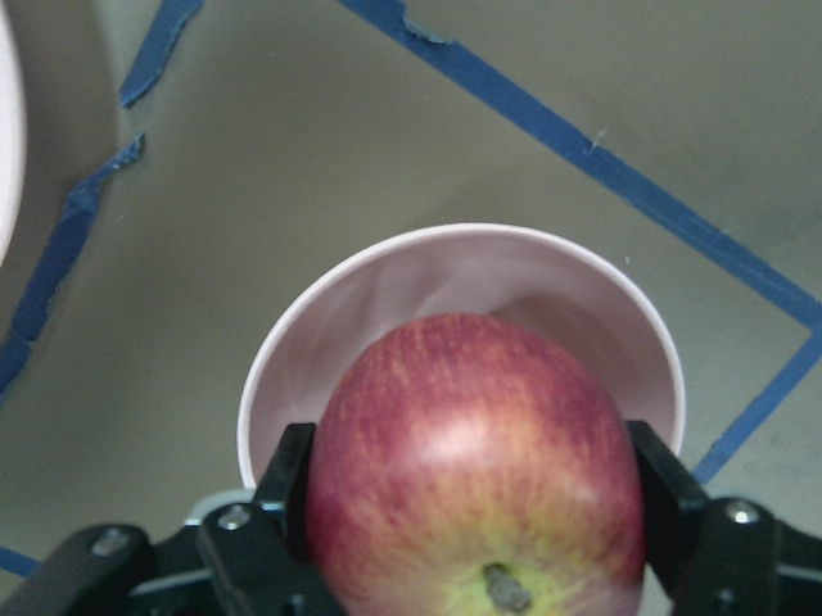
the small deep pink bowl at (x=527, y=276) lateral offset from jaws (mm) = 22 to the right
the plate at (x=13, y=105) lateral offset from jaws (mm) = 113 to the left
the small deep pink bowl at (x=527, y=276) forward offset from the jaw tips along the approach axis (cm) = 5
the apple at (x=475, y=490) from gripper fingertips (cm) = 5
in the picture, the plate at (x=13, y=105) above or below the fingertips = above
